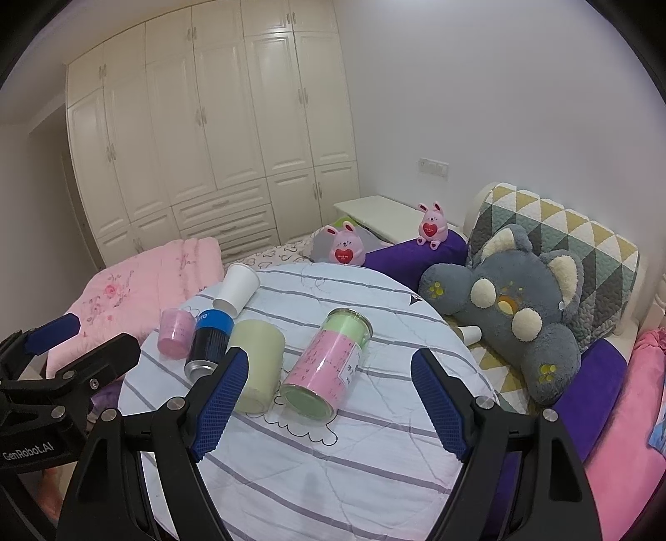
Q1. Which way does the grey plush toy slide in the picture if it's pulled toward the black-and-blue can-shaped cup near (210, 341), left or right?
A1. left

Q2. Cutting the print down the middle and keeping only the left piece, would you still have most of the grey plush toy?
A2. no

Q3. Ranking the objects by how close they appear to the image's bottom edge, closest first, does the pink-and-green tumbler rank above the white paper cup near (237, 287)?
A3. yes

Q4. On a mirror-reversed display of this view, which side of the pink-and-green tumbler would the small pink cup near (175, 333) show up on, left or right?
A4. right

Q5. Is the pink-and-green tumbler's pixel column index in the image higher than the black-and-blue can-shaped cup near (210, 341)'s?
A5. yes

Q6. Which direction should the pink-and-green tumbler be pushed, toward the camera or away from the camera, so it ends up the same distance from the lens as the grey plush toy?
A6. away from the camera

